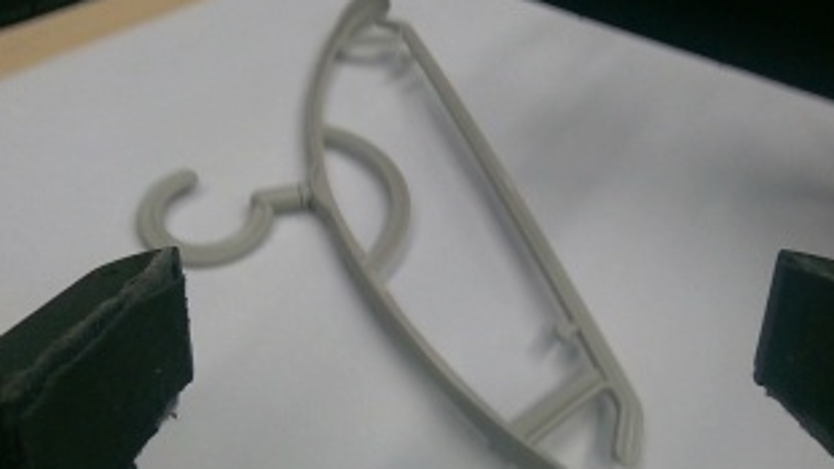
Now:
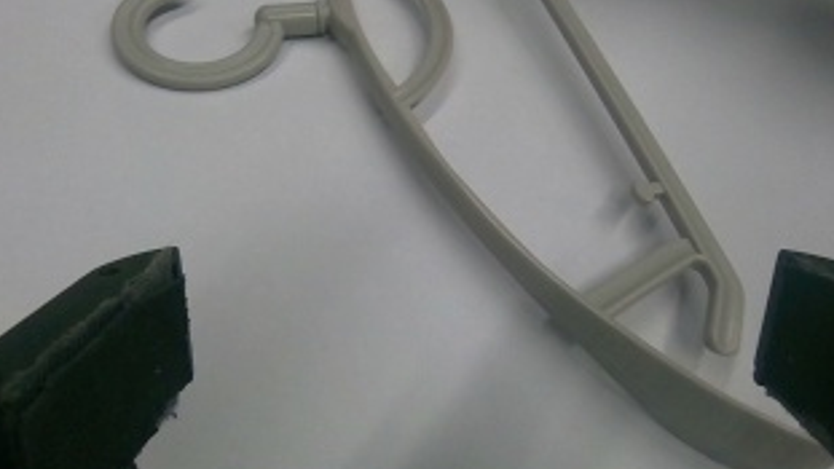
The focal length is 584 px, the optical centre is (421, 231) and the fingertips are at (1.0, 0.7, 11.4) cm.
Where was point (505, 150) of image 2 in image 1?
[453, 301]
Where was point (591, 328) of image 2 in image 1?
[520, 449]
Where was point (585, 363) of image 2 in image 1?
out of view
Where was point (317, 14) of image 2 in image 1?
[300, 193]
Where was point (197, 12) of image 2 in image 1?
[203, 198]
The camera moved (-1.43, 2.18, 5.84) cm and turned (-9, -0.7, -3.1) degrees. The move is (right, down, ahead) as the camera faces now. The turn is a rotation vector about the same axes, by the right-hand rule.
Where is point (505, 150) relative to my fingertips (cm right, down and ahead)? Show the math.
Same point in image 1: (453, 301)
Lens distortion: small
Corrected for the turn = (453, 301) rotated by (9, 0.7, 3.1) degrees = (459, 211)
Parallax in y = 211 - 150 = 61 px
Pixels from centre = 211 - 231 = -20 px
Depth = (focal length * move down - pixels from centre * move ahead) / parallax = (584 * 2.18 - (-20) * 5.84) / 61 = (1273.12 - (-116.8)) / 61 = 1389.92 / 61 = 22.8 cm
Right of the camera = (x - centre x) * depth / focal length = (505 - 421) * 22.8 / 584 = 3.3 cm
Down from the camera = (y - centre y) * depth / focal length = (150 - 231) * 22.8 / 584 = -3.2 cm
From the fingertips = (right, down, depth) - fingertips = (3.3, -3.2, 22.8) - (1.0, 0.7, 11.4) = (2.3, -3.9, 11.4) cm
Between the fingers? no
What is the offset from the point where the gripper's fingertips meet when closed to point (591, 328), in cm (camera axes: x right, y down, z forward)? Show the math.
Same point in image 1: (520, 449)
Lens distortion: small
Corrected for the turn = (520, 449) rotated by (9, 0.7, 3.1) degrees = (514, 355)
Parallax in x = 514 - 591 = -77 px
Pixels from centre = 514 - 421 = 93 px
Depth = (focal length * move right - pixels from centre * move ahead) / parallax = (584 * (-1.43) - 93 * 5.84) / (-77) = (-835.12 - 543.12) / (-77) = -1378.24 / (-77) = 17.9 cm
Right of the camera = (x - centre x) * depth / focal length = (591 - 421) * 17.9 / 584 = 5.2 cm
Down from the camera = (y - centre y) * depth / focal length = (328 - 231) * 17.9 / 584 = 3.0 cm
From the fingertips = (right, down, depth) - fingertips = (5.2, 3.0, 17.9) - (1.0, 0.7, 11.4) = (4.2, 2.3, 6.5) cm
Between the fingers? no
